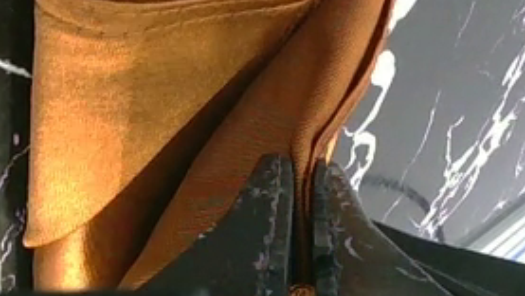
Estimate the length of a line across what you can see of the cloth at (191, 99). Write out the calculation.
Physical size ≈ 6.3 cm
Opposite edges: (34, 92), (354, 107)
Apparent size = √((354 − 34)² + (107 − 92)²) = 320 px
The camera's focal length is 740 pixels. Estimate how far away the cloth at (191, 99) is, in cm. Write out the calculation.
Distance = focal length × physical size ÷ apparent size = 740 × 6.3 ÷ 320 = 14.6 cm
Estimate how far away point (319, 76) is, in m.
0.153
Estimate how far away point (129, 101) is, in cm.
14.5
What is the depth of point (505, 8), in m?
0.310
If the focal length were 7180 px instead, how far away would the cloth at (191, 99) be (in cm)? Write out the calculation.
Distance = focal length × physical size ÷ apparent size = 7180 × 6.3 ÷ 320 = 141.4 cm
